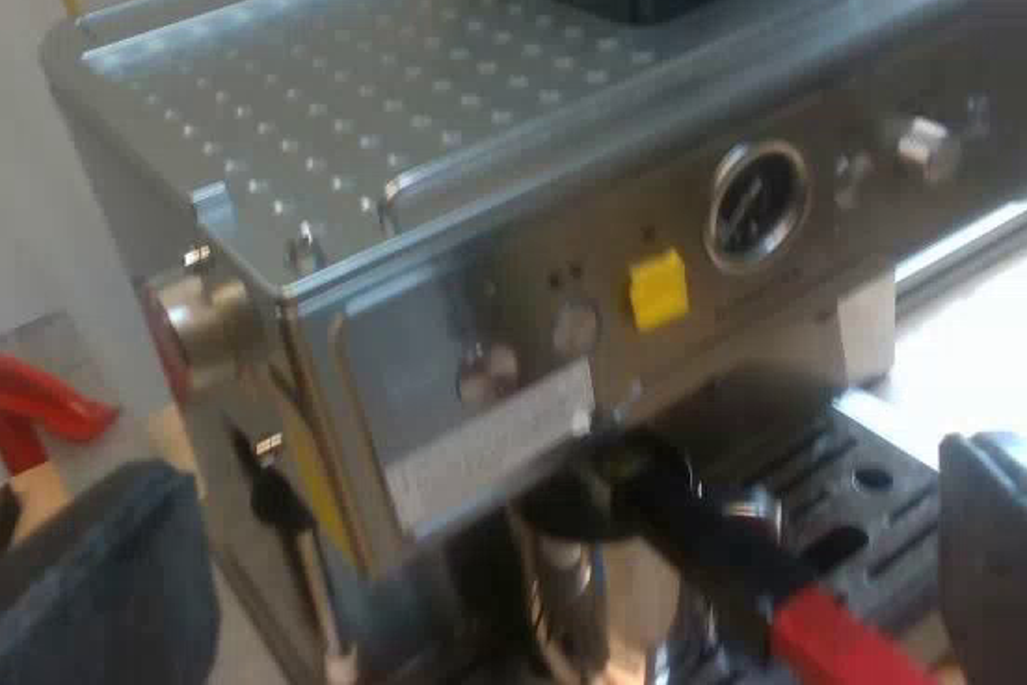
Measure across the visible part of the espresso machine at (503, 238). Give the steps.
True size ≈ 30.3 cm
Opposite edges: (118, 238), (936, 238)
Size in pixels = 936 - 118 = 818 px
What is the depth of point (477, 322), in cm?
30.4
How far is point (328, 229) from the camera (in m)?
0.29
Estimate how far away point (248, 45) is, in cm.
41.5
